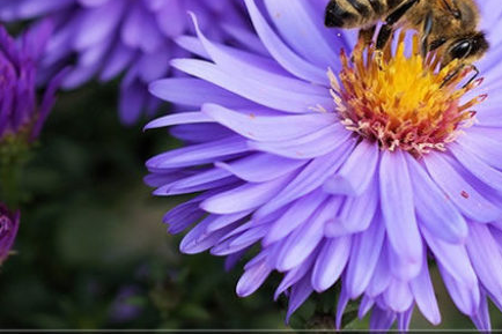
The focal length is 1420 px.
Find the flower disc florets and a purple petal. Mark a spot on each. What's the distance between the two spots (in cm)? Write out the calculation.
Flower disc florets: pixel (401, 97), depth ≈ 11.3 cm
Purple petal: pixel (250, 89), depth ≈ 10.7 cm
Gap in the image plane ≈ 1.1 cm
Depth gap = 11.3 − 10.7 = 0.6 cm
Total distance = √(gap in the image plane² + depth gap²) = √(1.1² + 0.6²) = 1.3 cm
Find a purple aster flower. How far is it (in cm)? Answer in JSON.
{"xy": [392, 155], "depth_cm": 10.9}
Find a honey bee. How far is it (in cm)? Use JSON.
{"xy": [412, 7], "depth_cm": 11.3}
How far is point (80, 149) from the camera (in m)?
0.134
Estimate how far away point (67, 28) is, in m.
0.120
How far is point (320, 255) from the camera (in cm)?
9.8
